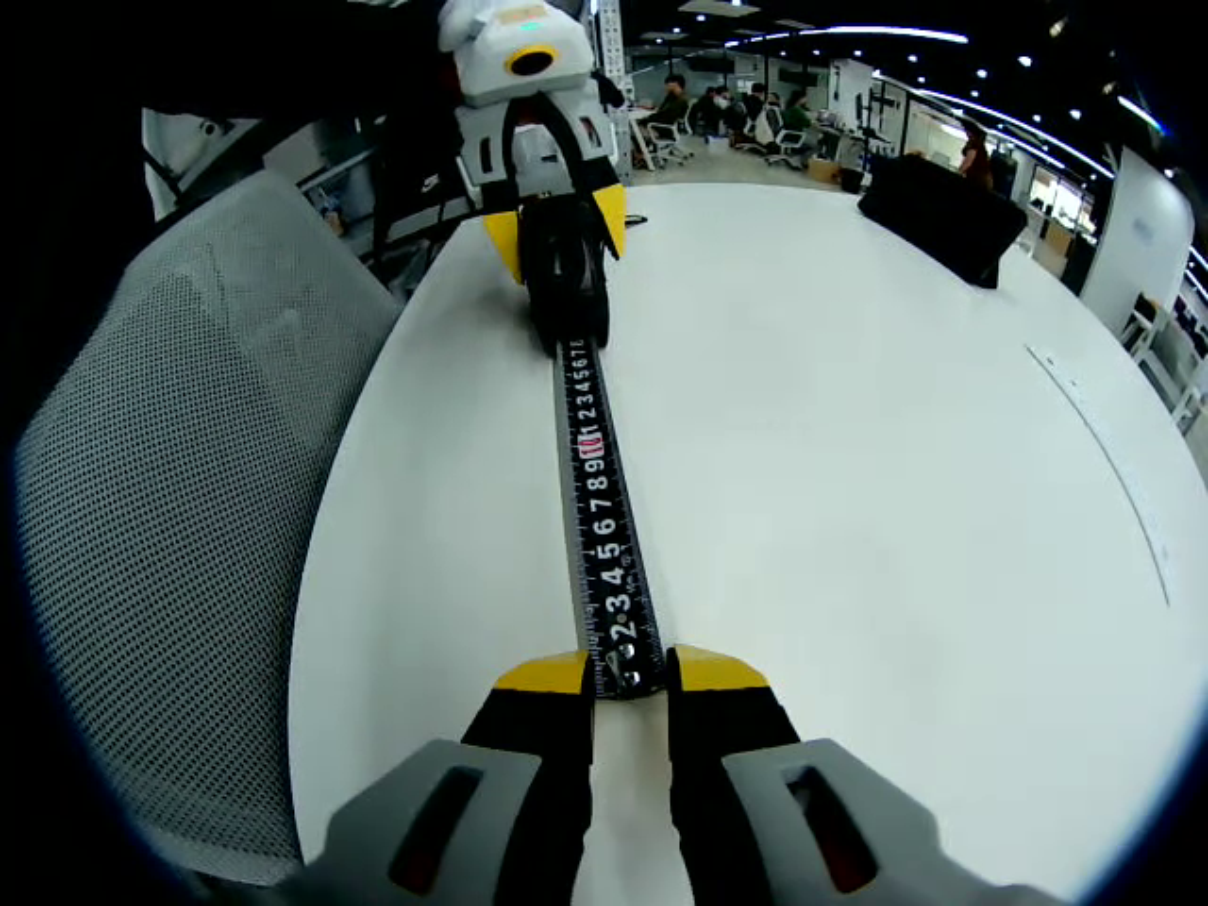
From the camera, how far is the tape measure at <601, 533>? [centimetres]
approximately 14 cm

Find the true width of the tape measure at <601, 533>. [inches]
approximately 1 in

